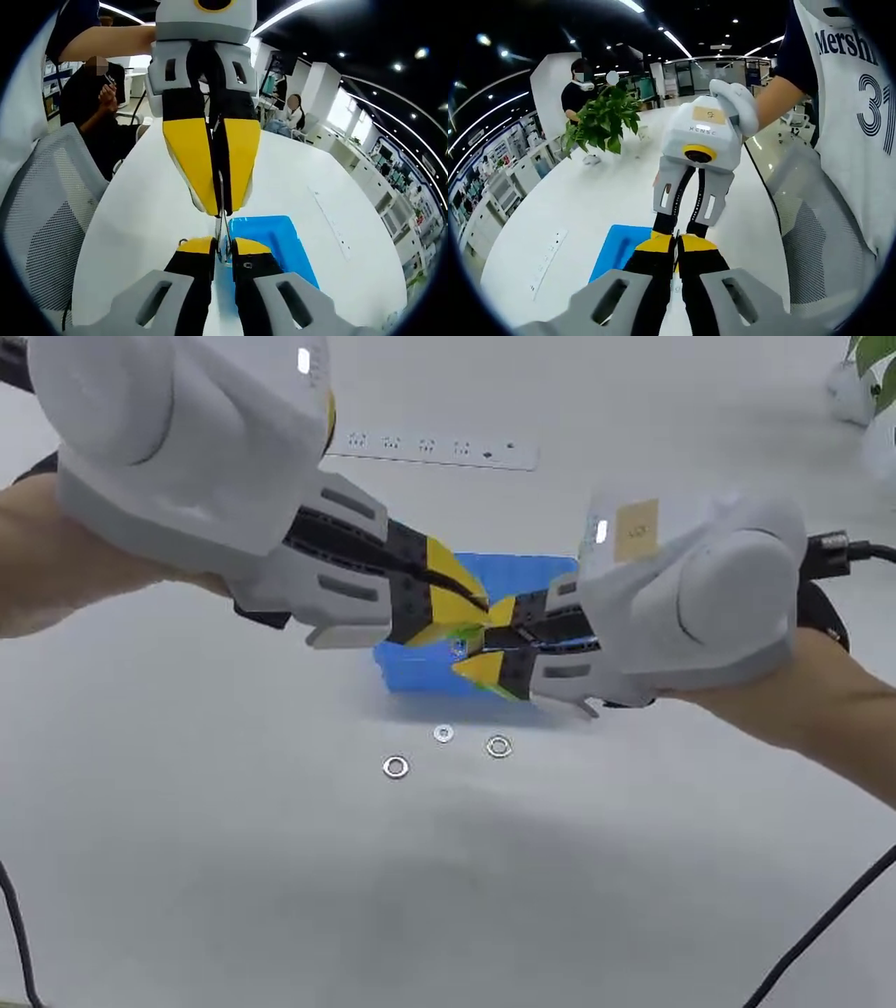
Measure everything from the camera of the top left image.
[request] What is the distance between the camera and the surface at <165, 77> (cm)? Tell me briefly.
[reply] Somewhere near 6.8 cm.
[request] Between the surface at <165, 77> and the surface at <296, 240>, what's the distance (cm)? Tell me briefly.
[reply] Somewhere around 27.9 cm.
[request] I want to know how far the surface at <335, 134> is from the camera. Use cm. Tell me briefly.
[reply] About 249.9 cm.
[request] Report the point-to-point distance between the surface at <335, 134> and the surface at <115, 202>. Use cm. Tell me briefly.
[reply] Around 356.5 cm.
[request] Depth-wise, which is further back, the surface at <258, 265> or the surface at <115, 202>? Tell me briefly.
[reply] The surface at <115, 202> is the more distant one.
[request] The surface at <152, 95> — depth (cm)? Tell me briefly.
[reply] Somewhere near 6.6 cm.
